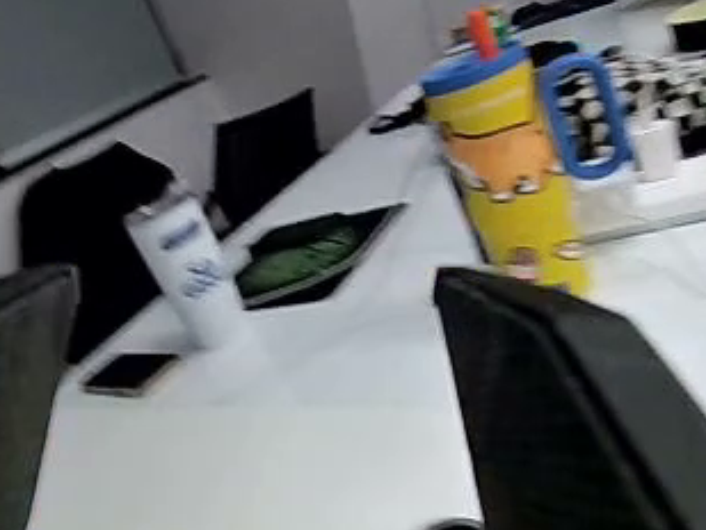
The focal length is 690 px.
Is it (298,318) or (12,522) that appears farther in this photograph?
(298,318)

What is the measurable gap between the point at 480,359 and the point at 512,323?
0.012 meters

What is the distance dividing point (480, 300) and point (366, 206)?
98.9cm

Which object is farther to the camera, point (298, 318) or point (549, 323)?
point (298, 318)

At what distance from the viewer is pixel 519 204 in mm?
571

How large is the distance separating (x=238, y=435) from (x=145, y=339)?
364mm

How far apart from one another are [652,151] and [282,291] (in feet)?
1.393

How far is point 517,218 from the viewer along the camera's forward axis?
577mm

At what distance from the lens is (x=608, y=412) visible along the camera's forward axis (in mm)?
66

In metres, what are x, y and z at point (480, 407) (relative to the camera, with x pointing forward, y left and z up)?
(0.091, -0.016, -0.018)

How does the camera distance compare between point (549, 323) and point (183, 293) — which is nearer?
point (549, 323)

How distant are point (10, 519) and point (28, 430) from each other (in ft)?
0.034

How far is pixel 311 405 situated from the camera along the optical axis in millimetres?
594

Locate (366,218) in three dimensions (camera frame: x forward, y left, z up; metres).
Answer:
(1.019, -0.018, 0.068)

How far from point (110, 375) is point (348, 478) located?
0.435 meters

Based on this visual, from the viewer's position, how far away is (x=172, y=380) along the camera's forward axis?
74.4 cm

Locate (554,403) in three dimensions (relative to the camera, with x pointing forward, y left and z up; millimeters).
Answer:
(71, -19, -13)

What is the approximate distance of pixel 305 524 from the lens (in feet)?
1.489

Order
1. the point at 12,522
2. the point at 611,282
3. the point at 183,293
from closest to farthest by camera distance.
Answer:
the point at 12,522
the point at 611,282
the point at 183,293

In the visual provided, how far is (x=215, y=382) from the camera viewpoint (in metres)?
0.700

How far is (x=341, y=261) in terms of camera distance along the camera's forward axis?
88.7cm

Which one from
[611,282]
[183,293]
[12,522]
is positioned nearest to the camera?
[12,522]

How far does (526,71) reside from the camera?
549mm
